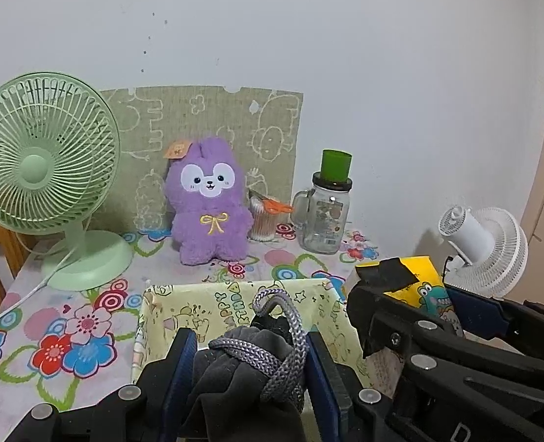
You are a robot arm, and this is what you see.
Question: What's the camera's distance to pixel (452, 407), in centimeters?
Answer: Roughly 4.6 centimeters

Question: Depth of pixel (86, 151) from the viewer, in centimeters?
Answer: Roughly 29.9 centimeters

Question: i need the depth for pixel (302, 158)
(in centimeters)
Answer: Roughly 62.0 centimeters

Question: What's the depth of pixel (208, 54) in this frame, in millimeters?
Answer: Roughly 475 millimeters

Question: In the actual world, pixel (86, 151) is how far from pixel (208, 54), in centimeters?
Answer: Roughly 29.7 centimeters

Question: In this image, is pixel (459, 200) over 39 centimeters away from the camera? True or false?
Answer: True

